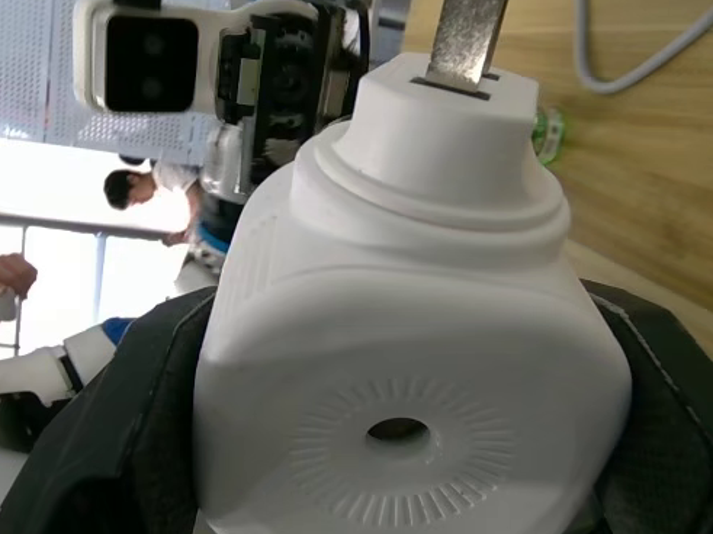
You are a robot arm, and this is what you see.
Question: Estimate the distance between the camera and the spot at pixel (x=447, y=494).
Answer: Looks like 9 cm.

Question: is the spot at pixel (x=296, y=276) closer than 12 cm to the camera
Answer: Yep.

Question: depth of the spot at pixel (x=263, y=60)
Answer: I'd say 23 cm.

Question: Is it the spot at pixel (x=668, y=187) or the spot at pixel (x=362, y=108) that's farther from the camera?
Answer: Probably the spot at pixel (x=668, y=187).

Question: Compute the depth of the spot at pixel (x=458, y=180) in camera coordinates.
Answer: Roughly 7 cm from the viewpoint.

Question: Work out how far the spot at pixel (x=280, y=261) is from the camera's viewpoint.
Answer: 7 cm from the camera.

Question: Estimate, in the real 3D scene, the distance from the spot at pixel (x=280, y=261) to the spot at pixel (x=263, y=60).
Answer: About 18 cm apart.

